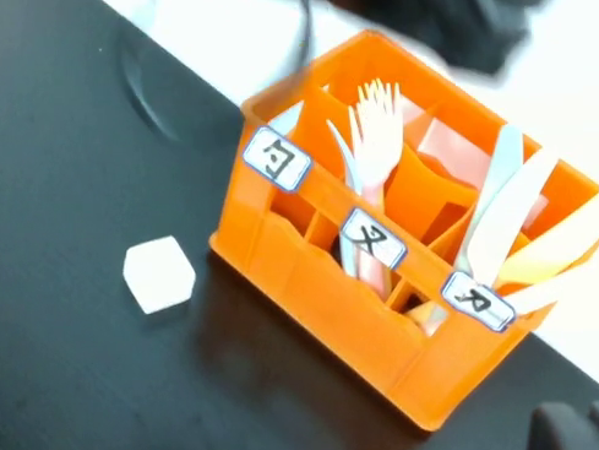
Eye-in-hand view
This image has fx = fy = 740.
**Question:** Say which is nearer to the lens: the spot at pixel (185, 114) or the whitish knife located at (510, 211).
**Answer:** The whitish knife located at (510, 211)

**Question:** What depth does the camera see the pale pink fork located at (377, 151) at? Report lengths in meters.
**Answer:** 0.430 m

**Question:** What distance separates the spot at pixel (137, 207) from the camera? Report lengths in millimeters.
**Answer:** 525 mm

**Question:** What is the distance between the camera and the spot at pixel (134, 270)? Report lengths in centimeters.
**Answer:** 47.0 cm

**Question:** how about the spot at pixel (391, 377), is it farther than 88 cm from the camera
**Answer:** Nope

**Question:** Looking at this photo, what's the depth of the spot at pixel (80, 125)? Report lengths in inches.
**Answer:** 21.6 in

